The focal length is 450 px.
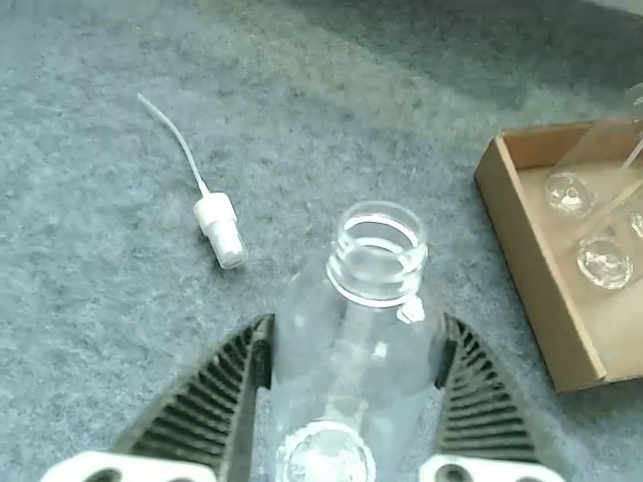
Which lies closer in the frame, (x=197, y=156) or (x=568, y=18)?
(x=197, y=156)

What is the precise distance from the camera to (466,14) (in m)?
0.397

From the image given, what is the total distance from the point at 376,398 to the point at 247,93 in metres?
0.284

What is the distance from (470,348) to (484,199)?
219 millimetres

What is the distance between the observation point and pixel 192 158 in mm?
309

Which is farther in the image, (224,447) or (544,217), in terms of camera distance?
(544,217)

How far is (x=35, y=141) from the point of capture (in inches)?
12.00

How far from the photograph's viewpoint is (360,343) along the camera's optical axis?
102mm

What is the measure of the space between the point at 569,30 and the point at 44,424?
1.581ft

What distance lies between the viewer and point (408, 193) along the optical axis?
312mm

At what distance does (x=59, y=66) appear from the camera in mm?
335

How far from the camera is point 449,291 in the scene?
282mm

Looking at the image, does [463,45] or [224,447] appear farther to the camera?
[463,45]

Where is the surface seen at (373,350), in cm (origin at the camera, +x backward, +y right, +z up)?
(-10.3, 0.9, -2.5)

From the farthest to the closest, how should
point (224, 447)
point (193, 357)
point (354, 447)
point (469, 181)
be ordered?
point (469, 181), point (193, 357), point (354, 447), point (224, 447)

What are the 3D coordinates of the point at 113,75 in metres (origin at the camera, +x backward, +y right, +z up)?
(-0.336, -0.163, 0.122)

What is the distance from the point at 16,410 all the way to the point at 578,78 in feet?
1.476

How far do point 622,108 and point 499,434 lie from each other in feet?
0.774

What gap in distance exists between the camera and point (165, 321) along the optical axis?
10.22 inches

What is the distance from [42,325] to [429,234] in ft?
0.772

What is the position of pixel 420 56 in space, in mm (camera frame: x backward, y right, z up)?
(-371, 71, 151)

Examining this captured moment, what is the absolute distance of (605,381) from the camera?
0.740 feet

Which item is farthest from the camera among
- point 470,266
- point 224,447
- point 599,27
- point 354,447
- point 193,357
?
point 599,27
